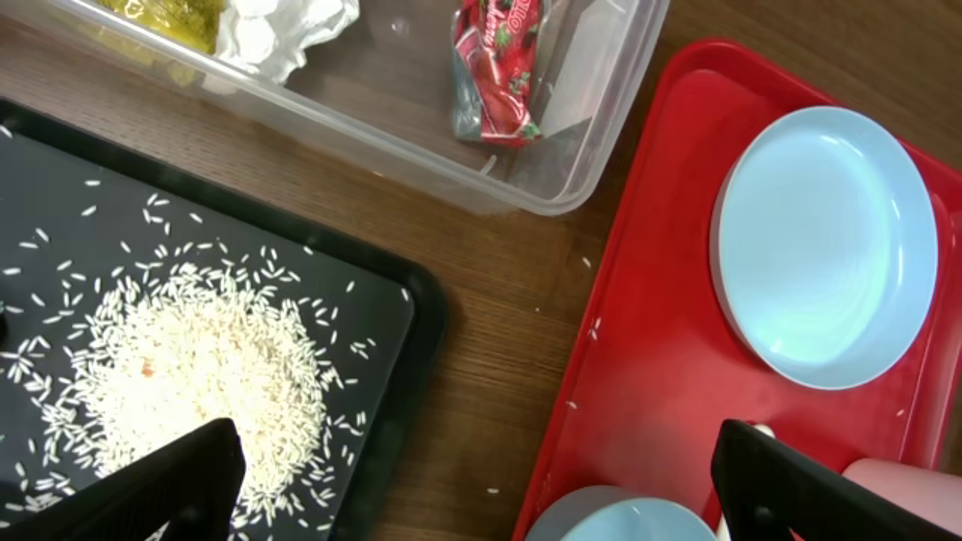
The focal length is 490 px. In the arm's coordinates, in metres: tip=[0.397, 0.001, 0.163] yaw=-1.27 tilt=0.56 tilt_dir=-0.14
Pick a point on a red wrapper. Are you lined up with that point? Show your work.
Red wrapper: at (496, 23)
Going straight down, the gripper lands at: (397, 347)
Offset right in the image ≈ 0.045 m
Offset up in the image ≈ 0.167 m
Image right, in the arm's axes = (cos(yaw), sin(yaw)) = (cos(-1.27), sin(-1.27)) = (0.296, -0.955)
Image up, in the arm's axes = (-sin(yaw), cos(yaw)) = (0.955, 0.296)
Move = offset right × image right + offset up × image up = 0.045 × (0.296, -0.955) + 0.167 × (0.955, 0.296) = (0.173, 0.006) m
Target = tip + move = (0.397, 0.001) + (0.173, 0.006) = (0.570, 0.007) m
Length of the move = √(0.173² + 0.006²) = 0.173 m
Lined up (within 0.02 m)? 0.173 ≥ 0.02, so no
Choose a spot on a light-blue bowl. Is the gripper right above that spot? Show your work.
Light-blue bowl: at (822, 226)
Going straight down, the gripper lands at: (397, 347)
Offset right in the image ≈ 0.291 m
Offset up in the image ≈ 0.077 m
Image right, in the arm's axes = (cos(yaw), sin(yaw)) = (cos(-1.27), sin(-1.27)) = (0.296, -0.955)
Image up, in the arm's axes = (-sin(yaw), cos(yaw)) = (0.955, 0.296)
Move = offset right × image right + offset up × image up = 0.291 × (0.296, -0.955) + 0.077 × (0.955, 0.296) = (0.160, -0.255) m
Target = tip + move = (0.397, 0.001) + (0.160, -0.255) = (0.557, -0.254) m
Length of the move = √(0.160² + (-0.255)²) = 0.301 m
Lined up (within 0.02 m)? 0.301 ≥ 0.02, so no
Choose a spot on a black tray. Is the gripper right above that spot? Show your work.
Black tray: at (54, 157)
Going straight down, the gripper lands at: (397, 347)
Offset right in the image ≈ -0.157 m
Offset up in the image ≈ 0.089 m
Image right, in the arm's axes = (cos(yaw), sin(yaw)) = (cos(-1.27), sin(-1.27)) = (0.296, -0.955)
Image up, in the arm's axes = (-sin(yaw), cos(yaw)) = (0.955, 0.296)
Move = offset right × image right + offset up × image up = -0.157 × (0.296, -0.955) + 0.089 × (0.955, 0.296) = (0.039, 0.176) m
Target = tip + move = (0.397, 0.001) + (0.039, 0.176) = (0.436, 0.177) m
Length of the move = √(0.039² + 0.176²) = 0.180 m
Lined up (within 0.02 m)? 0.180 ≥ 0.02, so no
